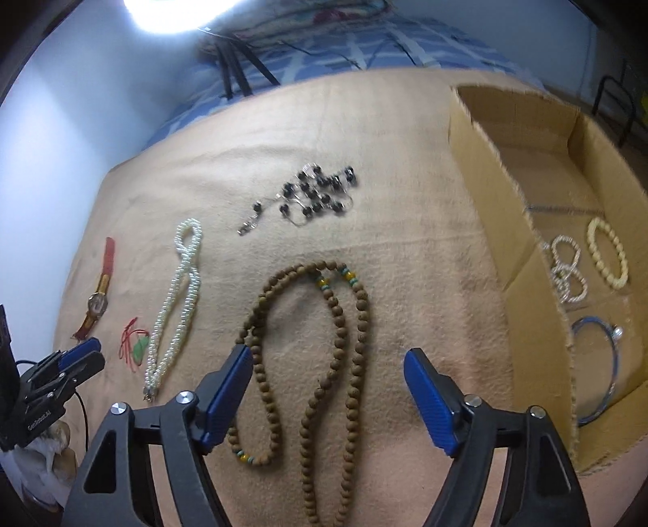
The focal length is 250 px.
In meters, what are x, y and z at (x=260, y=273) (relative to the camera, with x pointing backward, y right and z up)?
(-0.179, -0.049, 0.007)

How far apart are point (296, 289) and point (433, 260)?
0.092 metres

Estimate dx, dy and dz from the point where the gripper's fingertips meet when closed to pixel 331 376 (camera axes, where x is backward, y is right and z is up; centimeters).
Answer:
(-0.6, 0.2, -1.8)

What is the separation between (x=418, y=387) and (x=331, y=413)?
59 mm

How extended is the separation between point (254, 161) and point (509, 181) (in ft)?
0.781

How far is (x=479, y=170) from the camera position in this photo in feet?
0.415

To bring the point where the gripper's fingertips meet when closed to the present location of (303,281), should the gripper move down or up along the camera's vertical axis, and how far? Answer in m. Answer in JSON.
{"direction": "up", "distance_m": 0.037}

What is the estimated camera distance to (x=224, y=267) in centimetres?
19.1

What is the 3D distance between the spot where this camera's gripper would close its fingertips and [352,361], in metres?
0.019

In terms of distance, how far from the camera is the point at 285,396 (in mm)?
140

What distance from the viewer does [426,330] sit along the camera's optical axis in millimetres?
134

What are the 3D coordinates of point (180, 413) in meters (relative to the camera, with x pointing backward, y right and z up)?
(-0.062, -0.047, -0.042)

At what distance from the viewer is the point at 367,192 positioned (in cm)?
18.5

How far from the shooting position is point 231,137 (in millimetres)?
280

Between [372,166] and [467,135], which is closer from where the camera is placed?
[467,135]

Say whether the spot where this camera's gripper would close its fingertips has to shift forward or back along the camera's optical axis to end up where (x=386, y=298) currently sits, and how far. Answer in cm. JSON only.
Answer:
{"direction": "forward", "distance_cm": 1.9}

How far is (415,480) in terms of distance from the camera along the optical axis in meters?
0.101

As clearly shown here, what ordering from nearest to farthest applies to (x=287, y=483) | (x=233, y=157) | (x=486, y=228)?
(x=287, y=483) < (x=486, y=228) < (x=233, y=157)

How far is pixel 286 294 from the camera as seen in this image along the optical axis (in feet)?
0.547

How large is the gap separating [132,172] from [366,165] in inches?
19.21

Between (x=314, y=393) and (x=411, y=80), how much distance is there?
0.382 m

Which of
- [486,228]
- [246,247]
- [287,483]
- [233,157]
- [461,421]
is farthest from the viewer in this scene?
[233,157]

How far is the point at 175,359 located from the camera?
170 millimetres

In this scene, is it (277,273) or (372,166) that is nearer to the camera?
(277,273)

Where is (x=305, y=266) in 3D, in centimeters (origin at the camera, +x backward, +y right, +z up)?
(-16.8, -1.4, 1.0)

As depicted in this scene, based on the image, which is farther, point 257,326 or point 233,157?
point 233,157

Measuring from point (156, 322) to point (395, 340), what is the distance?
0.674 ft
